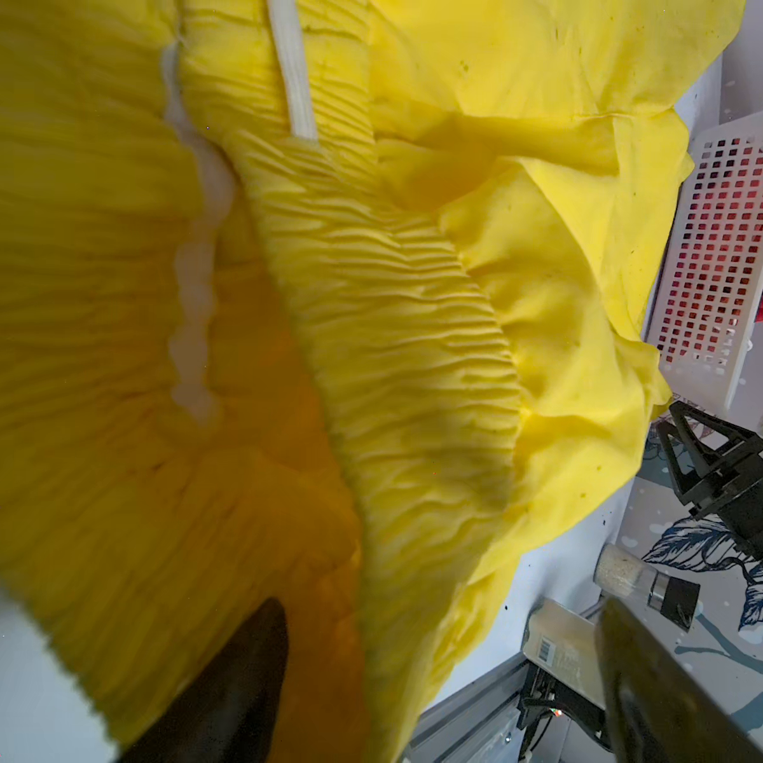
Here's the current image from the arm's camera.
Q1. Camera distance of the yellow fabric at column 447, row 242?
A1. Approximately 0.127 m.

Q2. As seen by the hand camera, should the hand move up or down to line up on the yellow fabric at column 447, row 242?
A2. Up.

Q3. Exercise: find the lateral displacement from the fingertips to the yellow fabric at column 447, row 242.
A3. 0.004 m to the right.

